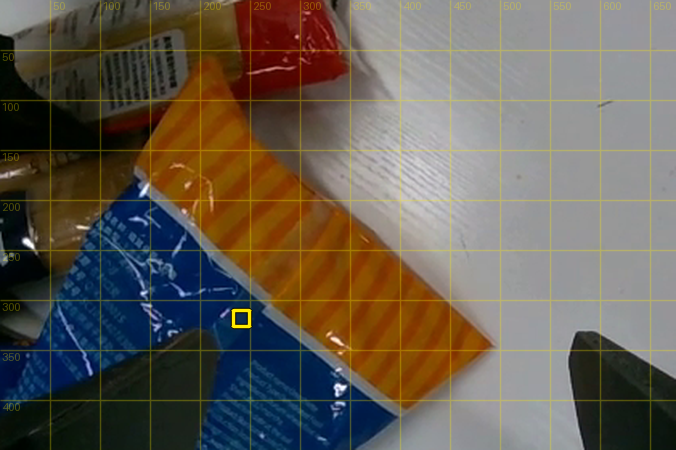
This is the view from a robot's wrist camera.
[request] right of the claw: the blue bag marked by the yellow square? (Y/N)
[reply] N
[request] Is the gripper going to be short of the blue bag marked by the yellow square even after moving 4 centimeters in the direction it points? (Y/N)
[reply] Y
